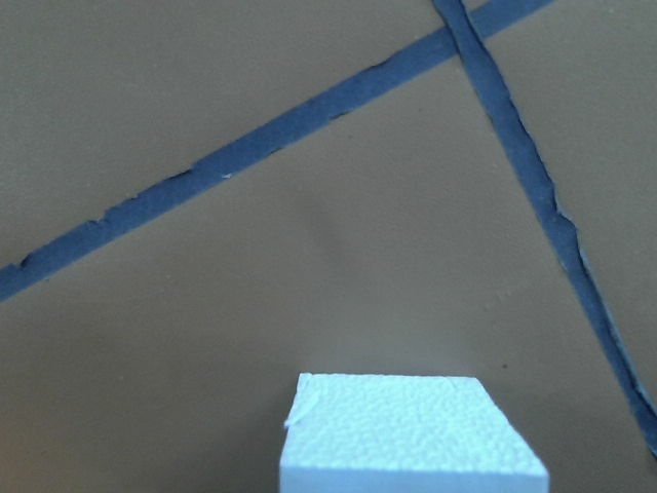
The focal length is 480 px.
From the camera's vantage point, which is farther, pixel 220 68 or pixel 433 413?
pixel 220 68

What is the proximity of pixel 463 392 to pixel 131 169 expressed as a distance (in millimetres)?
127

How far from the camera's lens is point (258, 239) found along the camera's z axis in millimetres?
158

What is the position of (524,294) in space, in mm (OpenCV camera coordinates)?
(64, 15, 156)

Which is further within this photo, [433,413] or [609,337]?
[609,337]

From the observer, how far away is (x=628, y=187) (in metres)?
0.15

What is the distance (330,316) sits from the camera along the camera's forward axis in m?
0.16

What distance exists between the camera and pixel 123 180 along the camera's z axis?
158 mm

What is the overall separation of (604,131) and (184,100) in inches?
5.29

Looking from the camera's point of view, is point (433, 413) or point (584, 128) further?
point (584, 128)

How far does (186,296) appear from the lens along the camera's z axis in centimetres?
16.0

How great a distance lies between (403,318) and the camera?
0.16 m

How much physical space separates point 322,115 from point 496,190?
0.199 feet

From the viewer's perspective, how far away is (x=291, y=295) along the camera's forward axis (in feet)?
0.52

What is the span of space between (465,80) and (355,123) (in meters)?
0.04

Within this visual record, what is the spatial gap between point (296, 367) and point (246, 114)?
8.5 centimetres

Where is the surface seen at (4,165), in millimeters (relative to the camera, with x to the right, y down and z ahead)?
(-108, -28, 159)

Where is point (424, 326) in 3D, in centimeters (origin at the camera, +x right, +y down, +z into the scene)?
(3.2, 2.5, 15.8)

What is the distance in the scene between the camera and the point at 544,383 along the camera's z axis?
0.16 meters

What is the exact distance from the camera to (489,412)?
0.427 feet

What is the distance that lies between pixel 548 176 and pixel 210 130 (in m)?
0.11
